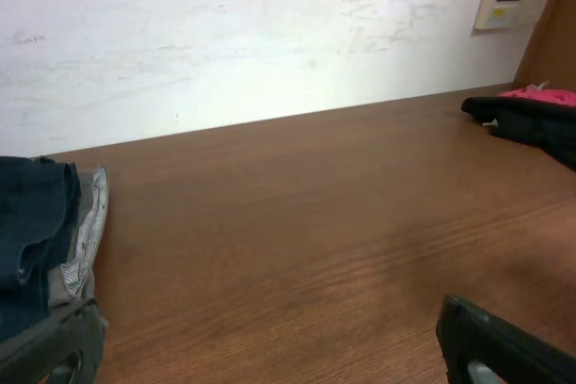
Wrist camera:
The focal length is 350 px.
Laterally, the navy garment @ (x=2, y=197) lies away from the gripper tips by 26.4 cm left.
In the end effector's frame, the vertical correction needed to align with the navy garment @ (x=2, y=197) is 8.0 cm down.
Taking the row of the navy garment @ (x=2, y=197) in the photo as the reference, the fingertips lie below it.
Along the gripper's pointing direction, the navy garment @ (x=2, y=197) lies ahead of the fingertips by 22.6 cm.
